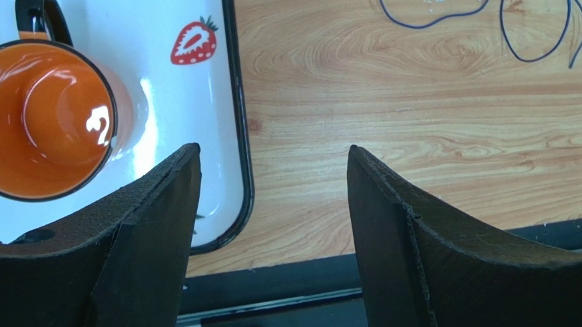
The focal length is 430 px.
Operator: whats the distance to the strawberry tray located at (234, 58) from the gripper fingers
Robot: 19.2 centimeters.
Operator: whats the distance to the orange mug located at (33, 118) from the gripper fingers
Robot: 23.3 centimeters.
